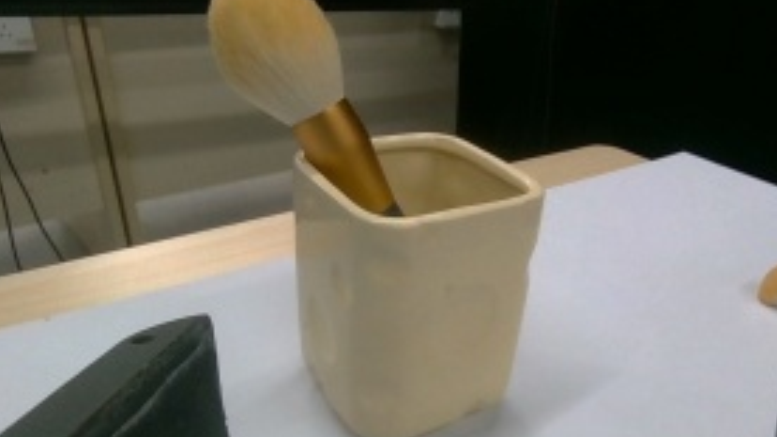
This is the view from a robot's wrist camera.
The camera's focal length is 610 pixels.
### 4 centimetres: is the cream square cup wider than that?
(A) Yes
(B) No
(A)

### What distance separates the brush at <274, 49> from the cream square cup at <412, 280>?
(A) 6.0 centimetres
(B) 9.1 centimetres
(B)

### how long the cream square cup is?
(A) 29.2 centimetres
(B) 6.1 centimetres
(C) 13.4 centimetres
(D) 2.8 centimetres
(C)

